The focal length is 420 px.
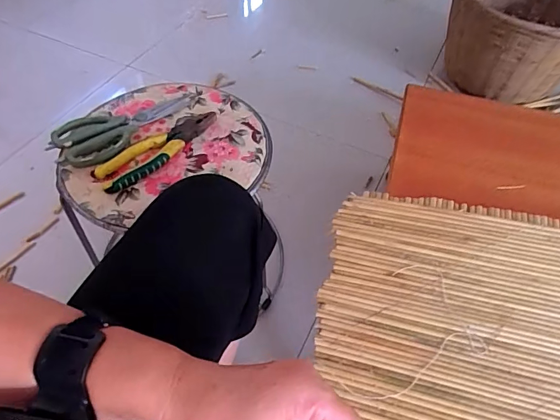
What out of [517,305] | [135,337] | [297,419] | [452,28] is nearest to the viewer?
[297,419]

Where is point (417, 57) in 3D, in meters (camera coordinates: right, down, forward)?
(0.447, -0.495, 1.340)

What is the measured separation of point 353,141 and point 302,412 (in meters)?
0.888

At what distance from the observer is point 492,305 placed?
510mm

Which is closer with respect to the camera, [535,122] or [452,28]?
[535,122]

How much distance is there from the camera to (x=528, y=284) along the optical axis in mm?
524

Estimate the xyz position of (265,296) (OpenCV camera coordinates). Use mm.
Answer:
(-27, 163, 786)

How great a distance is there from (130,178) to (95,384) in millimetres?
332

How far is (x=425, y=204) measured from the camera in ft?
2.006

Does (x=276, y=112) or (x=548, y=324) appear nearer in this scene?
(x=548, y=324)

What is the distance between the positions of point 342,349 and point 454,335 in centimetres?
13.5

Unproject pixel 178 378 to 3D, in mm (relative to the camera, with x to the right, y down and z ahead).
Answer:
(-61, 101, 254)

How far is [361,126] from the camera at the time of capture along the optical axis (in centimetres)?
109.1

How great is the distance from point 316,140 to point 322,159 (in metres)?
0.059

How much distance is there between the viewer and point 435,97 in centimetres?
78.1

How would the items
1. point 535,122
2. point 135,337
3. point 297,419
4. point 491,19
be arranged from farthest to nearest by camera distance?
1. point 491,19
2. point 535,122
3. point 135,337
4. point 297,419

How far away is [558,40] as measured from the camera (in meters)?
0.925

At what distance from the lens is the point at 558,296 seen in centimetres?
51.2

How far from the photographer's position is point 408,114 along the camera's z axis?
775 mm

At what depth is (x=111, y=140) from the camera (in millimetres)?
588

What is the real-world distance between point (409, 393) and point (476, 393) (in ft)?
0.244

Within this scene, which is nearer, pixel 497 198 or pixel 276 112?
pixel 497 198

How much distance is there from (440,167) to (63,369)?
59.5 centimetres
